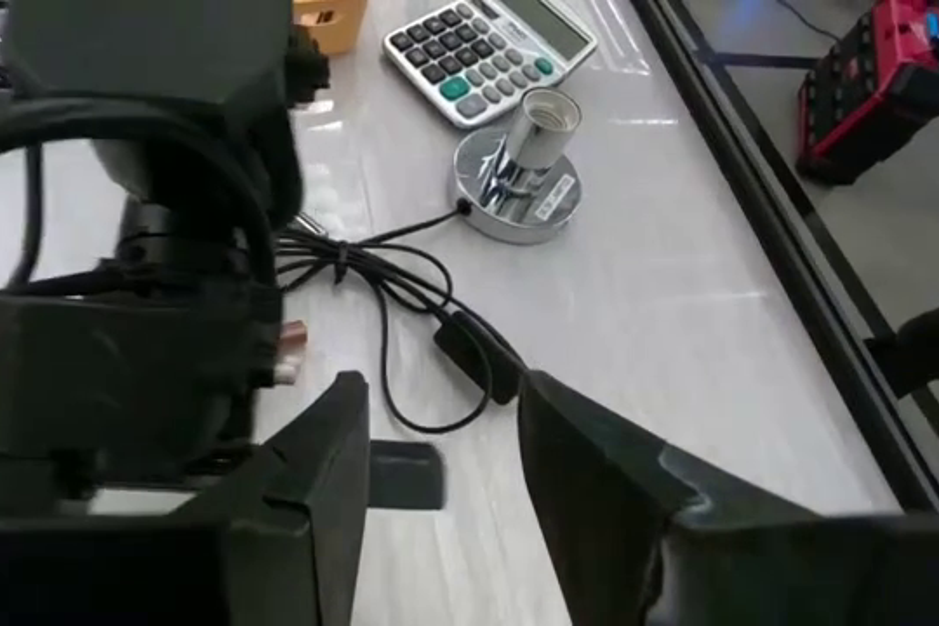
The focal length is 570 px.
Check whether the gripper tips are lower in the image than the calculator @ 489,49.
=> yep
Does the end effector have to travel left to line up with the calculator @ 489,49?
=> nope
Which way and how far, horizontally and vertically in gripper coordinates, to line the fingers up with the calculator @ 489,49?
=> right by 6.5 centimeters, then up by 9.4 centimeters
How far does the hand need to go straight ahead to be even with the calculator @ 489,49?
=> 42.5 centimeters
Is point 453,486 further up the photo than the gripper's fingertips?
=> nope
